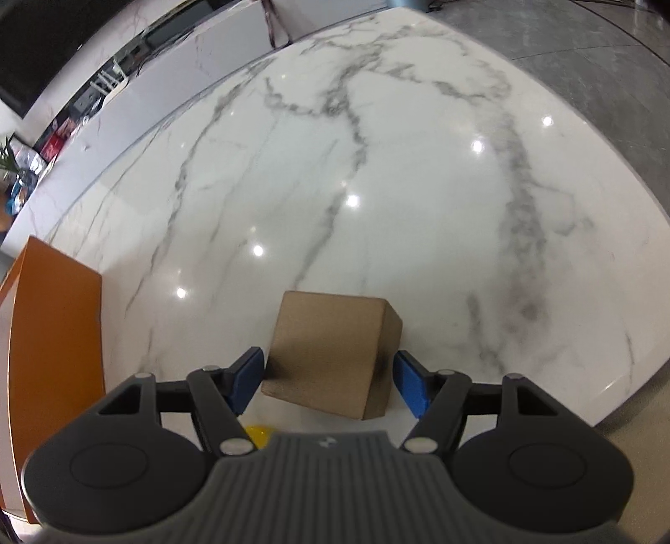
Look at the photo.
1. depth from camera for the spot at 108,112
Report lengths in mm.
about 1171 mm
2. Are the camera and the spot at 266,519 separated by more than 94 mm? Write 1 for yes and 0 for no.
0
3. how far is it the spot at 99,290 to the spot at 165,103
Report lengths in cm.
about 149.1 cm
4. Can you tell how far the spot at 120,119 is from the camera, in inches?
about 48.9 in
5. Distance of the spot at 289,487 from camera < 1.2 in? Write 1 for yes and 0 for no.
0
